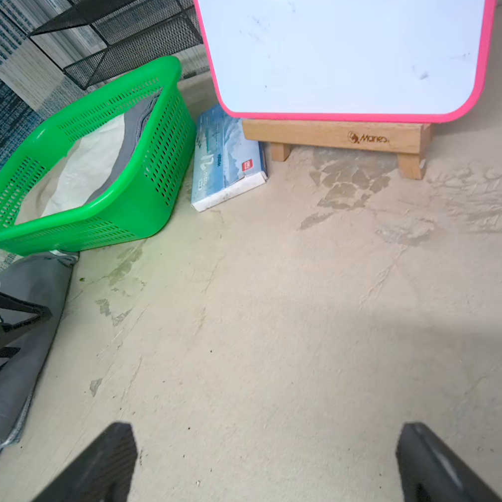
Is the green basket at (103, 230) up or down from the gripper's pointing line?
In the end effector's frame, pointing straight at the green basket at (103, 230) requires the gripper to move down.

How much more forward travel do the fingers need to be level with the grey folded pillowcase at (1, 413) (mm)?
In the pointing direction, the distance still to close between the jaws and the grey folded pillowcase at (1, 413) is 195 mm.

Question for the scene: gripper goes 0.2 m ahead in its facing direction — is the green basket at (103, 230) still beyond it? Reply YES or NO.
YES

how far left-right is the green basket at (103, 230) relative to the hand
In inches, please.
Taken left-right from the claw, the green basket at (103, 230) is located 8.0 in left.

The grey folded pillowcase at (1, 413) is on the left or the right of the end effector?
Aligning the TCP with the grey folded pillowcase at (1, 413) requires a shift to the left.

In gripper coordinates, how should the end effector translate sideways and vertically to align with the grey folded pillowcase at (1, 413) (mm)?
The in-plane displacement from the gripper axis to the grey folded pillowcase at (1, 413) amounts to 297 mm left and 227 mm down.

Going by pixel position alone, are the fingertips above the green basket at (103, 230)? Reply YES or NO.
NO.

